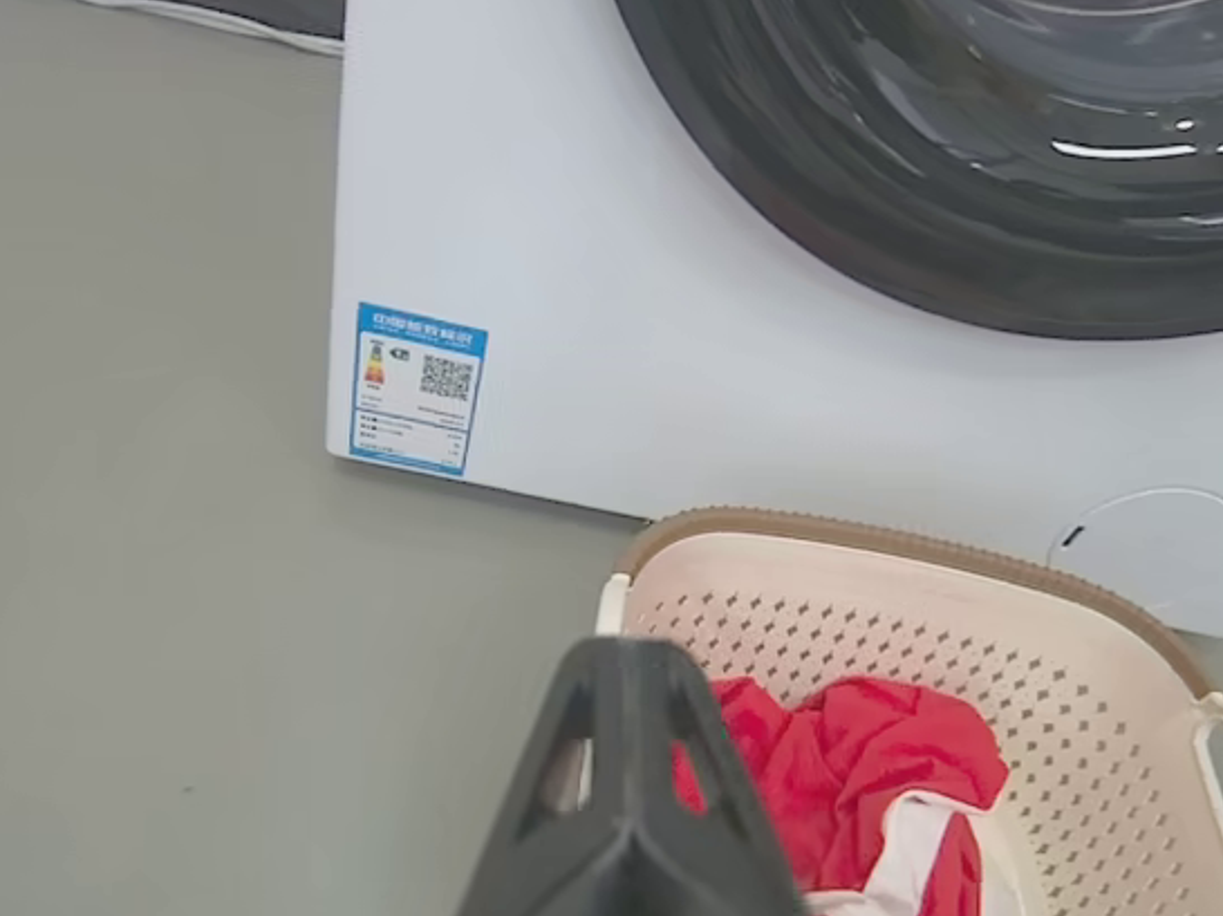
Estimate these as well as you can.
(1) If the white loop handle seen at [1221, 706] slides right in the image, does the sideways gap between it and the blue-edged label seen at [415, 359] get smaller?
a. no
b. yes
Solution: a
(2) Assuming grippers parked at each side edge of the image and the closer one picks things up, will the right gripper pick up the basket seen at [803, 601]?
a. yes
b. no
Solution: a
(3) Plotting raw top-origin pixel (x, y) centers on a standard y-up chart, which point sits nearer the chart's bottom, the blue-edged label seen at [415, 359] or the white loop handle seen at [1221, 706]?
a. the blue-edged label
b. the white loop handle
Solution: a
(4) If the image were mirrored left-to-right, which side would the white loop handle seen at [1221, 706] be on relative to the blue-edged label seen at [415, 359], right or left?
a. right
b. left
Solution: b
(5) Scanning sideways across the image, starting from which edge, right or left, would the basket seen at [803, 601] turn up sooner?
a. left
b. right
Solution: b
